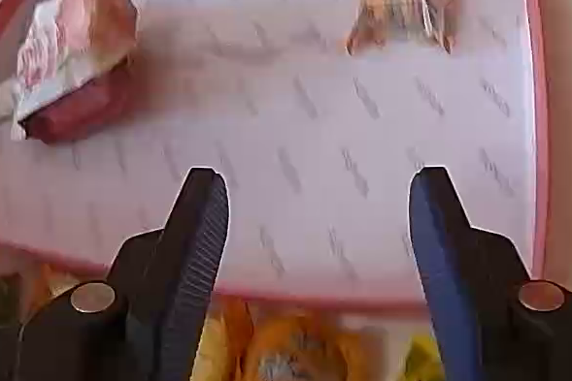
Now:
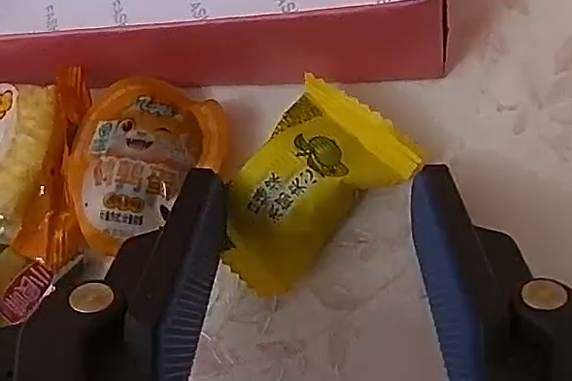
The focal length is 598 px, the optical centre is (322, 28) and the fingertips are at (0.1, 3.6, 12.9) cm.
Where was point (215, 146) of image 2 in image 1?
[357, 376]
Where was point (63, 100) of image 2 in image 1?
[234, 332]
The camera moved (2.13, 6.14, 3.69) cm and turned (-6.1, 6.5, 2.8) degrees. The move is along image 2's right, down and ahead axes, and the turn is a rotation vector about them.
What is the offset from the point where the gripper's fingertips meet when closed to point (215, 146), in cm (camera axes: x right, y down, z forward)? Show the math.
Match in image 1: (357, 376)
Lens distortion: too large to triangulate
Estimated depth ≈ 13.5 cm
Right of the camera = (x − centre x) × depth / focal length = (215 − 322) × 13.5 / 598 = -2.4 cm
Down from the camera = (y − centre y) × depth / focal length = (146 − 28) × 13.5 / 598 = 2.7 cm
From the fingertips = (right, down, depth) − fingertips = (-2.4, 2.7, 13.5) − (0.1, 3.6, 12.9) = (-2.5, -0.9, 0.6) cm
Between the fingers? maybe
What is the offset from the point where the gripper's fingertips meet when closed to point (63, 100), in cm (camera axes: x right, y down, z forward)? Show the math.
Match in image 1: (234, 332)
Lens distortion: too large to triangulate
Estimated depth ≈ 14.0 cm
Right of the camera ≈ -6.5 cm
Down from the camera ≈ 1.8 cm
From the fingertips = (right, down, depth) − fingertips = (-6.5, 1.8, 14.0) − (0.1, 3.6, 12.9) = (-6.6, -1.8, 1.1) cm
Between the fingers? no
